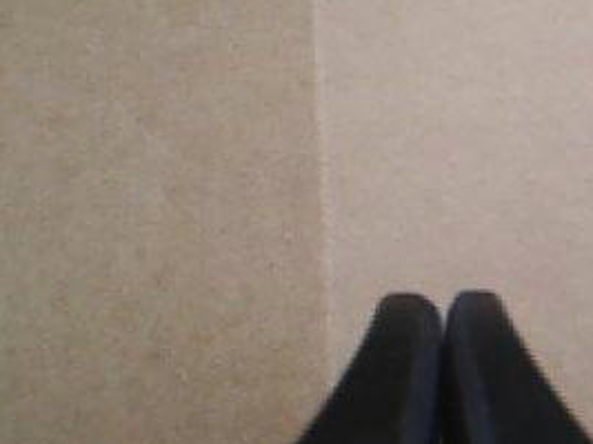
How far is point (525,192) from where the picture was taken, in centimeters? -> 22.5 centimeters
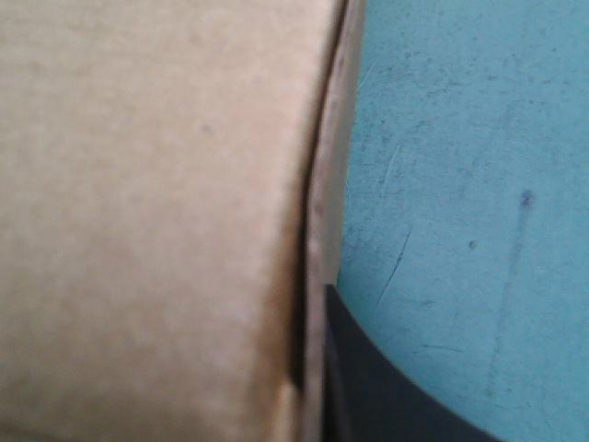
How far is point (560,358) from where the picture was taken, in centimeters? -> 21.5 centimeters
